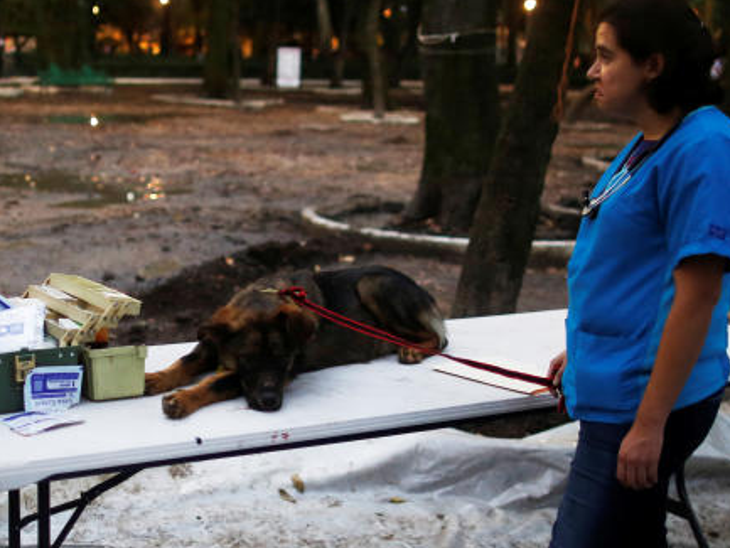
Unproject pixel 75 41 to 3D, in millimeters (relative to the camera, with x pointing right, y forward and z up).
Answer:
(-12882, 43004, 10340)

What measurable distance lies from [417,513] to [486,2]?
6549 millimetres

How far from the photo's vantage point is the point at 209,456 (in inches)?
115

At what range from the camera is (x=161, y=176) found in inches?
607

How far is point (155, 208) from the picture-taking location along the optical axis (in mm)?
12365

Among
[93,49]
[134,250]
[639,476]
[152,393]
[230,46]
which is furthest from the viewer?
[93,49]

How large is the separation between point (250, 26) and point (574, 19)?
5394cm

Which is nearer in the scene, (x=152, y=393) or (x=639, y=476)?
(x=639, y=476)

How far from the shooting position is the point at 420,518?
4471 millimetres

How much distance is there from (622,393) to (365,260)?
7180mm

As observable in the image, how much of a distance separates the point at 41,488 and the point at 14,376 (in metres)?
0.37

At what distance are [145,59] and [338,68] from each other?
13.8 m

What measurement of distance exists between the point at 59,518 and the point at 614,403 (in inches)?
104

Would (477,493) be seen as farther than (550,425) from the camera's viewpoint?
No

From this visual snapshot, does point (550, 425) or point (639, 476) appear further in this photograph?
point (550, 425)

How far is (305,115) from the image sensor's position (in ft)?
94.6

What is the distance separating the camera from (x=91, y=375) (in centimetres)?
316

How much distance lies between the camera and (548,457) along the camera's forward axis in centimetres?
487

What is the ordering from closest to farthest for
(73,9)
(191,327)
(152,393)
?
(152,393)
(191,327)
(73,9)

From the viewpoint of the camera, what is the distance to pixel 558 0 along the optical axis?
19.6 feet

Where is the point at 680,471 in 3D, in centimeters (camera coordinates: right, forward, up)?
(123, 405, -78)

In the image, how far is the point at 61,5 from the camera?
4031 centimetres

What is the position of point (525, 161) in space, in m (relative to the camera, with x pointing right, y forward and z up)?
(0.94, 6.09, 0.67)
